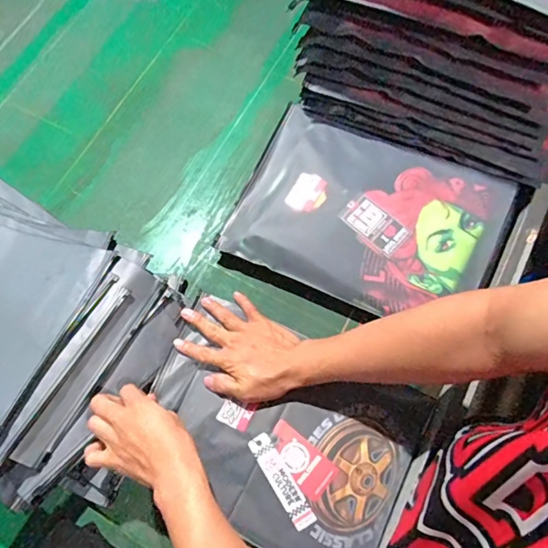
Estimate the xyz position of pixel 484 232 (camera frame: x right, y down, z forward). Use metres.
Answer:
(0.288, -0.055, 0.646)

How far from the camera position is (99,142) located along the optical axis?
753 mm

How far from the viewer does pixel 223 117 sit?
77.2 centimetres

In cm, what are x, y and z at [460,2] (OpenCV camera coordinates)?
(19.3, -28.1, 50.3)

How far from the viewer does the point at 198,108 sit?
78.2 centimetres

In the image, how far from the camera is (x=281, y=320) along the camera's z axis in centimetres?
63.9

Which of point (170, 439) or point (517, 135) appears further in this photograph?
point (517, 135)

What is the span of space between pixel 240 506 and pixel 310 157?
0.473m

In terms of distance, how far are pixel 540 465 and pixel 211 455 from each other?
0.376 m

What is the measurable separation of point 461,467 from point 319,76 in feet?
1.689

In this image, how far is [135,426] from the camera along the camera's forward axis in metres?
0.476

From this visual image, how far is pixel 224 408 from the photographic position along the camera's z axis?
0.568 metres

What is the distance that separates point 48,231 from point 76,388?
24.3 centimetres

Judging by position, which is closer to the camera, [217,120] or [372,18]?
[372,18]

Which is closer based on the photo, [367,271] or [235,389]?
[235,389]

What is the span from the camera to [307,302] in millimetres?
637

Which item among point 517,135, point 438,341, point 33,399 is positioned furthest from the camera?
point 517,135

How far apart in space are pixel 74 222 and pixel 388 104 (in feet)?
1.604

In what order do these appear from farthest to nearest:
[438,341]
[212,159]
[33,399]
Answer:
1. [212,159]
2. [33,399]
3. [438,341]

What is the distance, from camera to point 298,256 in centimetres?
62.2

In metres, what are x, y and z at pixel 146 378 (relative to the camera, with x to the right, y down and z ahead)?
(-0.162, 0.132, 0.568)

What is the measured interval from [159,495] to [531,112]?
1.993 feet

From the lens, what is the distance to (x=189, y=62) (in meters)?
0.819
